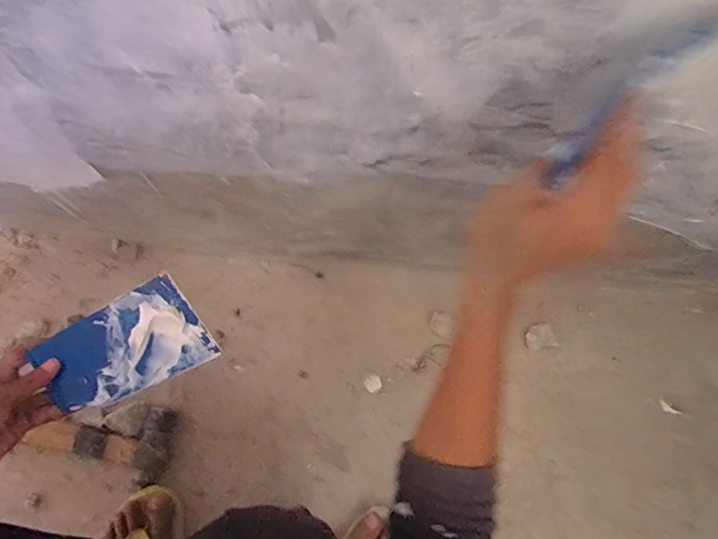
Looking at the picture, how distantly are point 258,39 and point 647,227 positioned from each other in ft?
1.480

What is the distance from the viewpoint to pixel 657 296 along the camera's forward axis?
0.663m

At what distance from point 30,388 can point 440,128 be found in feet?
1.434

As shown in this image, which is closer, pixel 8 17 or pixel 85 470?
pixel 8 17

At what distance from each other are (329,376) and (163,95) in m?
0.430

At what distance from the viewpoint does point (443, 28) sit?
27.7 cm

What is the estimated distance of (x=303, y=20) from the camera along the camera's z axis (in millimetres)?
283

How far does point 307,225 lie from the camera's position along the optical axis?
569 mm

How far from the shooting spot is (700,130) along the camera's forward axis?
337mm

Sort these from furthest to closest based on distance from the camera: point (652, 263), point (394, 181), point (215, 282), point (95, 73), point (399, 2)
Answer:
point (215, 282)
point (652, 263)
point (394, 181)
point (95, 73)
point (399, 2)

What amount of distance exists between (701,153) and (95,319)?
579 mm

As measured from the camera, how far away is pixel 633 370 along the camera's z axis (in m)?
0.649

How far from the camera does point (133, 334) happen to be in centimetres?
43.7

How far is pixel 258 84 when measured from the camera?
337 mm

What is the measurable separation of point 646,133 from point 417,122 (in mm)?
183

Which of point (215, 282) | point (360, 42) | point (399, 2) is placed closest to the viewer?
point (399, 2)

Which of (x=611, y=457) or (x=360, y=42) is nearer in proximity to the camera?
(x=360, y=42)

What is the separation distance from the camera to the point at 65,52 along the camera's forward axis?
327mm

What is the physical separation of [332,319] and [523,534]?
1.334 feet

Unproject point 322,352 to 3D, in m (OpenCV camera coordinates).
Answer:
(-0.055, 0.126, 0.651)

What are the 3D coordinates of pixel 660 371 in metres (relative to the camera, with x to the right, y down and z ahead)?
(0.449, 0.153, 0.639)

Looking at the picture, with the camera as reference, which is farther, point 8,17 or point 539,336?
point 539,336

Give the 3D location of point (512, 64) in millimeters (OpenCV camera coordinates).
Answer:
(107, -142, 298)
